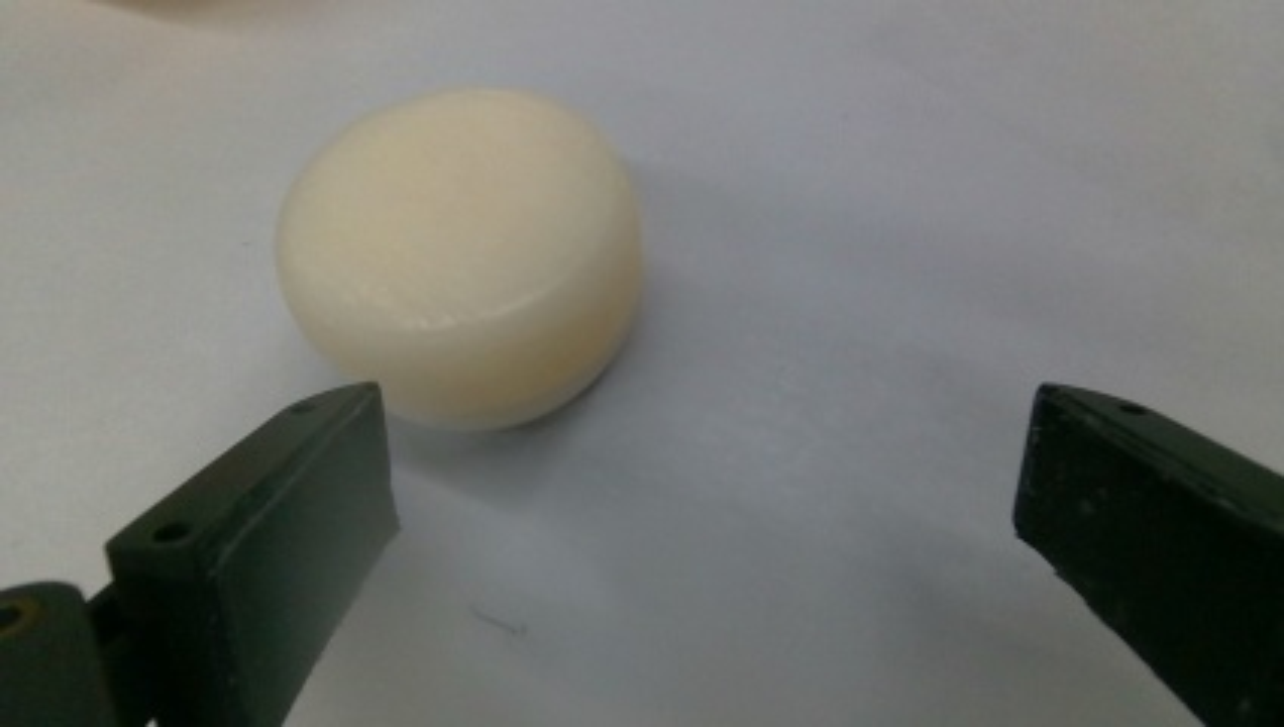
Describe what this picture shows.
A smooth, cream-coloured round object with a flattened top sits on a pale surface, with the dark jaws of a gripper at the lower left and right.

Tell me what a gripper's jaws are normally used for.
They are used for grasping and holding objects.

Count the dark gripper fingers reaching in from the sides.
Two fingers

Before I do anything, I need to know how wide the puck at pixel 461,252 is. A rough figure will do.
63 mm or so.

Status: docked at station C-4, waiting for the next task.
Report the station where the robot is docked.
Station C-4

